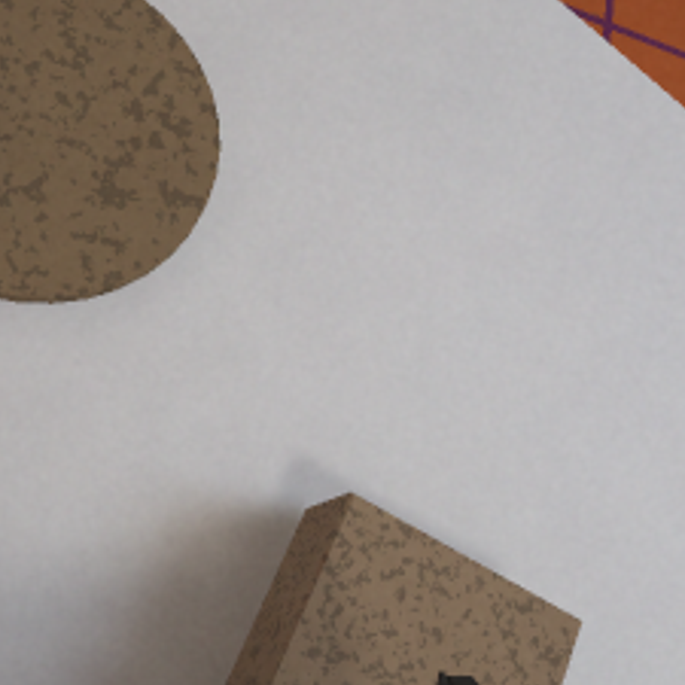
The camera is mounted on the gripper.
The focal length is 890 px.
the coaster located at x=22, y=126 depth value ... 0.20m
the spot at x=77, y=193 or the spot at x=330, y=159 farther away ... the spot at x=330, y=159
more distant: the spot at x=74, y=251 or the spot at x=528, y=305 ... the spot at x=528, y=305
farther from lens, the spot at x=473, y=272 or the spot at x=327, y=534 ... the spot at x=473, y=272
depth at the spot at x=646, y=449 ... 0.25m
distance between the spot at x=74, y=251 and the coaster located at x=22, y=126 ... 0.03m
